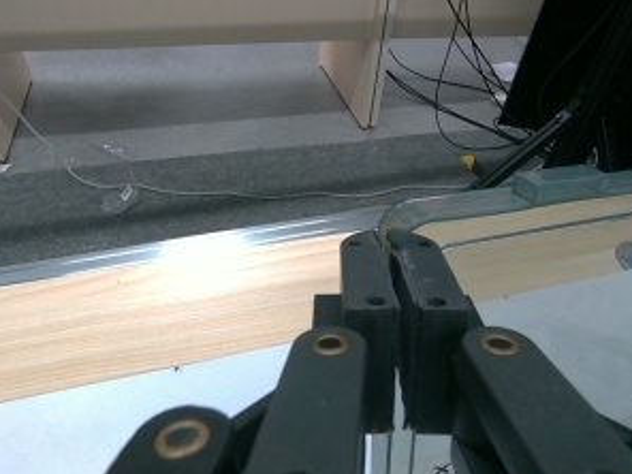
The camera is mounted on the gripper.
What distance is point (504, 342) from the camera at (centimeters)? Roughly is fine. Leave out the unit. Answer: 7
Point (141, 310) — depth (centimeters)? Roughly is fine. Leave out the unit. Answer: 30
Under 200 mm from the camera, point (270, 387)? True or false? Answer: false
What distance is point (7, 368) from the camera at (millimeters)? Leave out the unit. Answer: 265
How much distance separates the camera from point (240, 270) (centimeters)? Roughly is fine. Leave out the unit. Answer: 33
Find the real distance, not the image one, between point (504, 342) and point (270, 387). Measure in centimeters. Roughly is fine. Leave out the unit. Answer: 19
